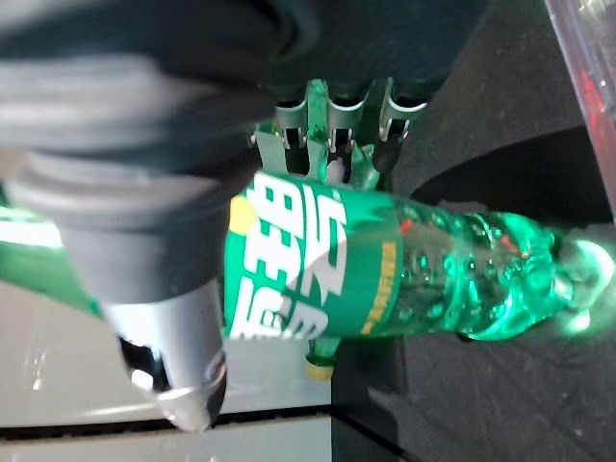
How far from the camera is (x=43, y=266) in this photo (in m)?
0.087

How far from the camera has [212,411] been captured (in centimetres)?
9.2

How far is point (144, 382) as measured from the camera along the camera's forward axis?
0.260 ft

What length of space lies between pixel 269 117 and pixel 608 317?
0.554 feet

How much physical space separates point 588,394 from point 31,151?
21.5 cm

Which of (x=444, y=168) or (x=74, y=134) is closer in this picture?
(x=74, y=134)

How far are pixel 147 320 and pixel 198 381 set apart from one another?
0.080ft

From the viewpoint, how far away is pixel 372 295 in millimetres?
103

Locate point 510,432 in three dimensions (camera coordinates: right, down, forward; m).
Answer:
(0.121, 0.104, 0.169)

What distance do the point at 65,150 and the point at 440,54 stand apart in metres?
0.077

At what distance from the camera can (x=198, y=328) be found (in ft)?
0.249

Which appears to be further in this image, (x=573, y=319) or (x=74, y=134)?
(x=573, y=319)

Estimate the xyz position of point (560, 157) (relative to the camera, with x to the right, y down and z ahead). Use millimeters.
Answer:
(134, -44, 152)

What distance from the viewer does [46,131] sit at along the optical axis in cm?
4.3

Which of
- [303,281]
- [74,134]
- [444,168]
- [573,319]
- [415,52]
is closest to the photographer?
[74,134]

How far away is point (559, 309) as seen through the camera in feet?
0.439

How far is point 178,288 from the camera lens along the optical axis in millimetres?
67

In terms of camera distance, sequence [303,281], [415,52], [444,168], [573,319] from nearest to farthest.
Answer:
[415,52] < [303,281] < [573,319] < [444,168]

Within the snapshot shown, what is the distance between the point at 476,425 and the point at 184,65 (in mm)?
237

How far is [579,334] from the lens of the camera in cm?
14.0

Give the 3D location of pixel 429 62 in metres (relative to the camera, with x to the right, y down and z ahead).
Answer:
(0.032, -0.043, 0.071)

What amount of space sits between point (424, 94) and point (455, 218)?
1.94 inches
